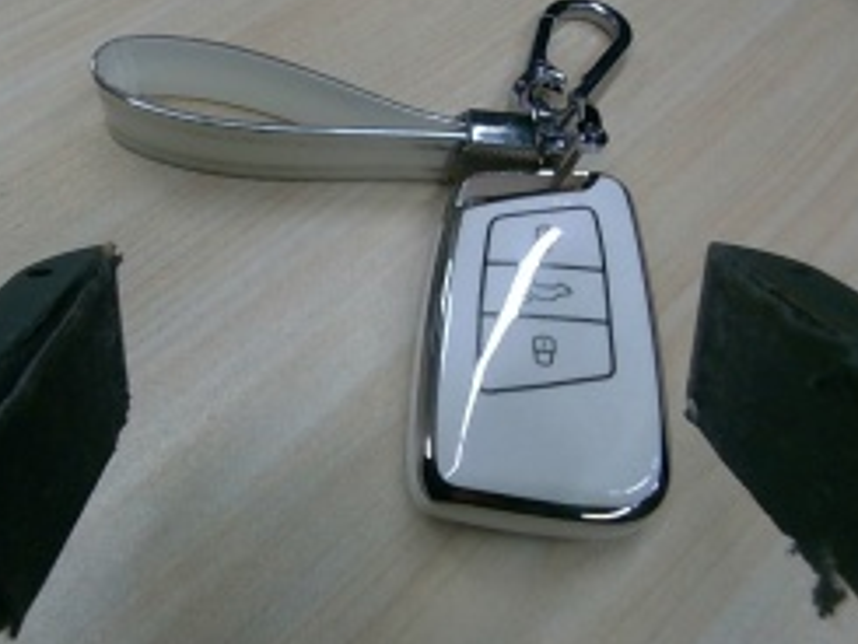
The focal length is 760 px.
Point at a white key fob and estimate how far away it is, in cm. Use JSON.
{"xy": [537, 407], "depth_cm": 11.7}
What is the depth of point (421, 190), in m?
0.16
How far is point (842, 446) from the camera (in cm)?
7.0
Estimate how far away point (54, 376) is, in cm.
7.5
